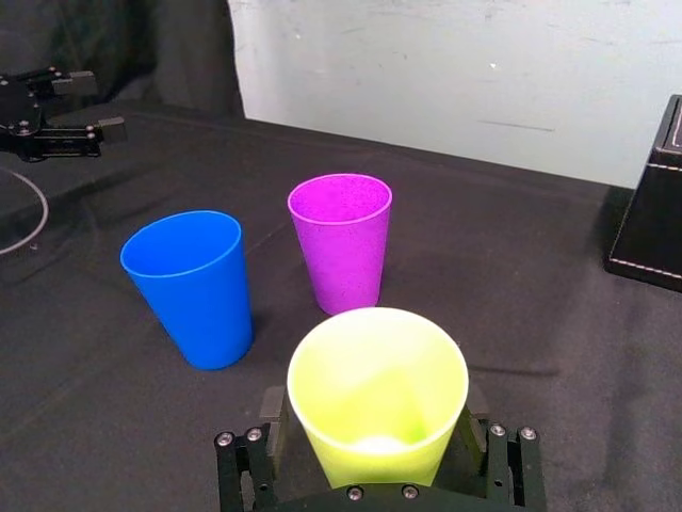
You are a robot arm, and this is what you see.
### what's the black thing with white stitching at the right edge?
a black leather-look box or case

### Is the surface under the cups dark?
Yes, the cups are over a dark cloth surface.

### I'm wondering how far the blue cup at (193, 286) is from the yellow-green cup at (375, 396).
~0.104 m

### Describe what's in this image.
Three coloured plastic-looking cups are on or above a dark cloth surface, with the nearest one between black gripper fingers, another robot gripper at the left and a black stitched object at the right.

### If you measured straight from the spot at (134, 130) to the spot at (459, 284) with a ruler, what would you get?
~0.570 m

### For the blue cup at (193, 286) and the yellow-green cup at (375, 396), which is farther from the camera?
the blue cup

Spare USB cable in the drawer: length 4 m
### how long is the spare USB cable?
The spare USB cable is 4 m long.

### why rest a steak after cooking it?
Resting lets the juices settle so less runs out when you cut it.

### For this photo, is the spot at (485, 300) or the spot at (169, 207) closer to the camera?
the spot at (485, 300)

